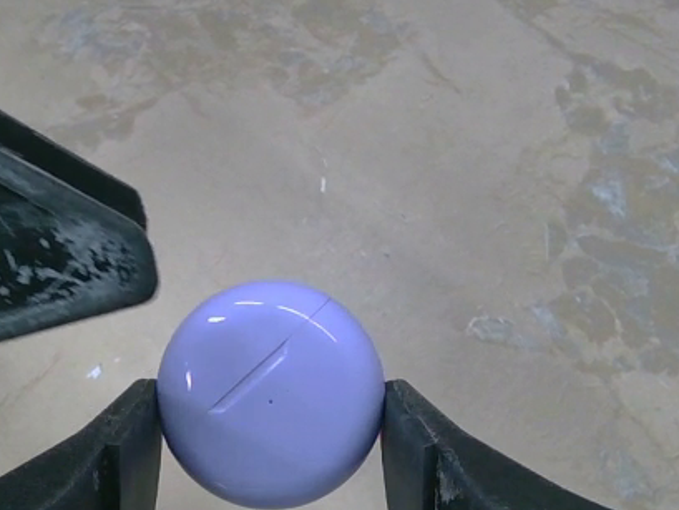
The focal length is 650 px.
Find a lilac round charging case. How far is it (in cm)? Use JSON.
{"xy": [273, 377], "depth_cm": 13.2}
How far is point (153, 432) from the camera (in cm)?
13.3
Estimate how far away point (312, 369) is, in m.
0.132
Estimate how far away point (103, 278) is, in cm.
10.5
